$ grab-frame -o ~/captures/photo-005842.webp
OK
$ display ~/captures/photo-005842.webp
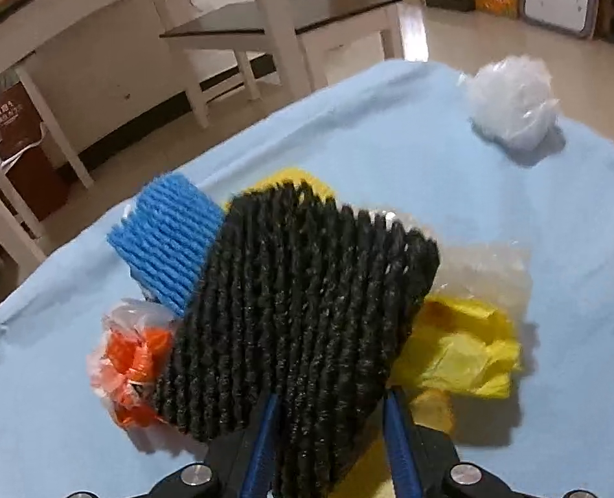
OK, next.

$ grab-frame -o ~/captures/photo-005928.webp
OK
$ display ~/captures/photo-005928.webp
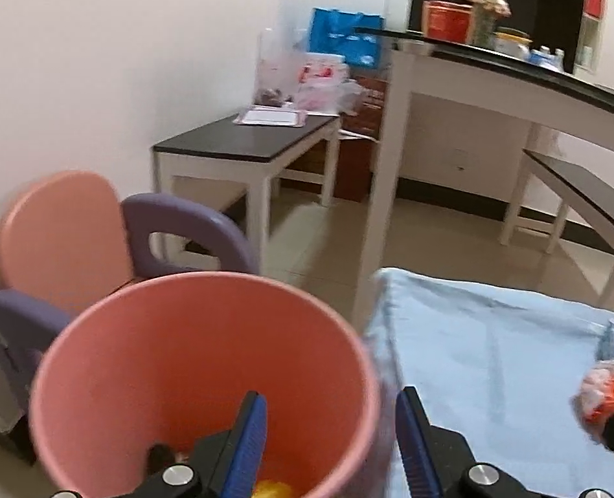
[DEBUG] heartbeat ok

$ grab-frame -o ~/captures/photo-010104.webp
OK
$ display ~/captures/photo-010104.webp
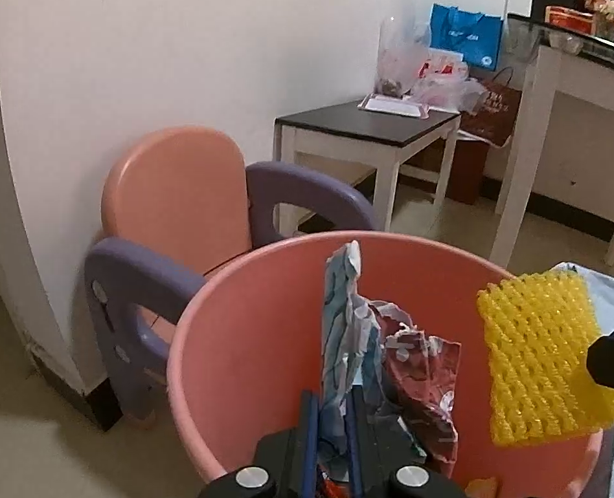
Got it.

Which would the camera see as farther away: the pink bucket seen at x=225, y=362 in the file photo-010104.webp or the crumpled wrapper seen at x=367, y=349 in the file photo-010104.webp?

The pink bucket

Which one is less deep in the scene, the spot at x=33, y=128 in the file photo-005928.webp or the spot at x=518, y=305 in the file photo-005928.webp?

The spot at x=518, y=305 in the file photo-005928.webp

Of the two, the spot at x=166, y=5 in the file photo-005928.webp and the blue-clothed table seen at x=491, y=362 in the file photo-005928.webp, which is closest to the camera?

The blue-clothed table seen at x=491, y=362 in the file photo-005928.webp

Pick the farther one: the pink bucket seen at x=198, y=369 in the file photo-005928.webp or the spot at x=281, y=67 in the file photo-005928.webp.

The spot at x=281, y=67 in the file photo-005928.webp

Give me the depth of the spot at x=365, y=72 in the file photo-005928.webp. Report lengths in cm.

Approx. 169.0 centimeters

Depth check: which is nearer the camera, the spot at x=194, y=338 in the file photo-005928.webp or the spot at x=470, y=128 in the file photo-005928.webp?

The spot at x=194, y=338 in the file photo-005928.webp

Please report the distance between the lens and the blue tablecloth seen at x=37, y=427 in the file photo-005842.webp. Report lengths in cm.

Approx. 16.8 centimeters

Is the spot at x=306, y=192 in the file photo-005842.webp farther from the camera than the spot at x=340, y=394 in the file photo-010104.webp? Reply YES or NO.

YES

